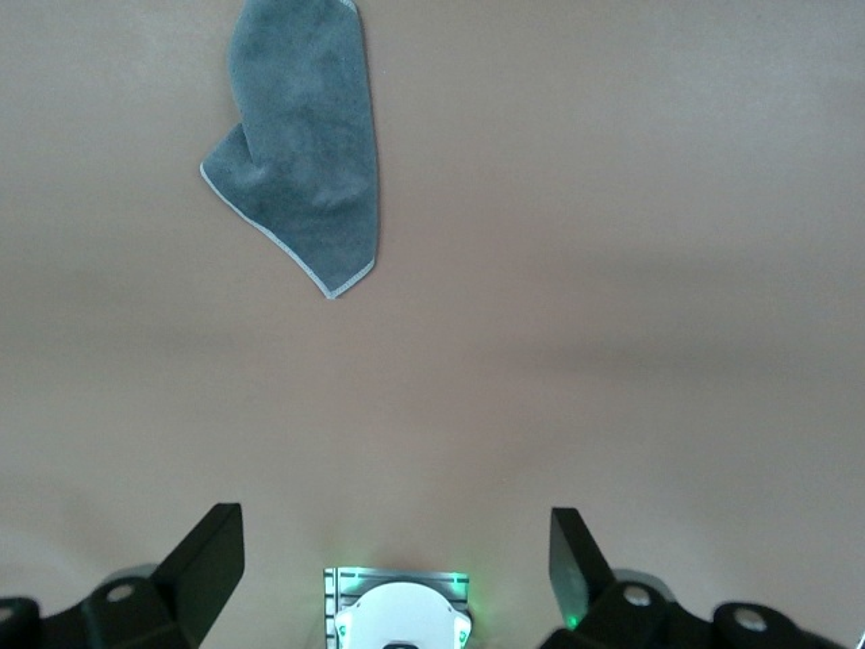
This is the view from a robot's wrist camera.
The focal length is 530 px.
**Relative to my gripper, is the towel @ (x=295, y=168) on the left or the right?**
Left

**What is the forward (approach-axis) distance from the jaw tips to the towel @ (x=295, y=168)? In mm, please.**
357 mm

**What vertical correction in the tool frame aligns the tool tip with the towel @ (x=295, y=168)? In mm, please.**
Up: 171 mm

